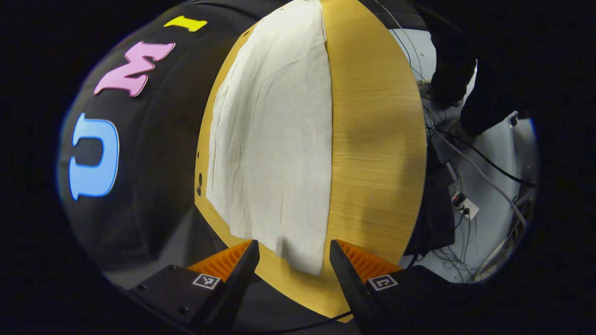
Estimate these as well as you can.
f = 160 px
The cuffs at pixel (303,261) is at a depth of 154 mm.
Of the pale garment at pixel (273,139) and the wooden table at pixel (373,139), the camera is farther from the pale garment.
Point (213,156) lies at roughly 376 mm from the camera.
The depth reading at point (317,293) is 137 mm.
